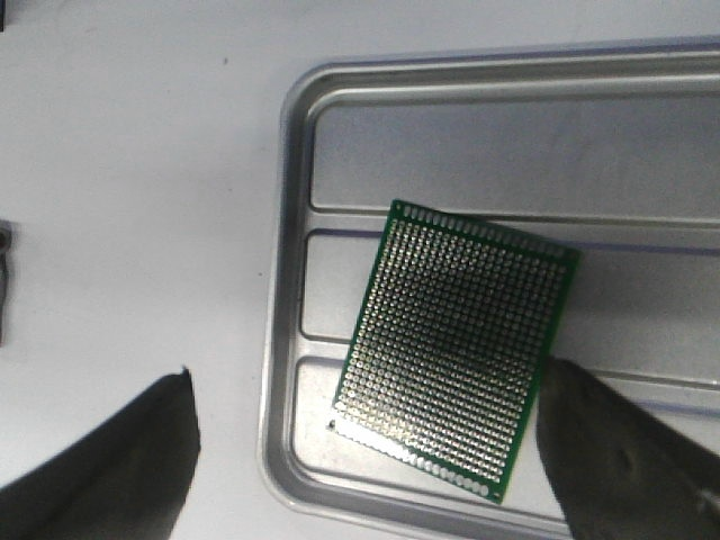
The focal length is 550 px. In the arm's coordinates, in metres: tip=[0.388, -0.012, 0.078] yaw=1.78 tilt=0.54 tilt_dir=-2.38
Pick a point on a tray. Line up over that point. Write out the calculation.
Tray: pixel (588, 151)
Where the gripper would land: (432, 371)
Error right in the image ~ 0.051 m
Error up in the image ~ 0.067 m
Image right, in the arm's axes = (cos(yaw), sin(yaw)) = (cos(1.78), sin(1.78)) = (-0.208, 0.978)
Image up, in the arm's axes = (-sin(yaw), cos(yaw)) = (-0.978, -0.208)
Move = error right * image right + error up * image up = 0.051 * (-0.208, 0.978) + 0.067 * (-0.978, -0.208) = (-0.076, 0.036) m
Target = tip + move = (0.388, -0.012) + (-0.076, 0.036) = (0.312, 0.024) m
Length of the move = sqrt((-0.076)**2 + 0.036**2) = 0.084 m
Lined up before moving (within 0.02 m)? 0.084 >= 0.02, so no
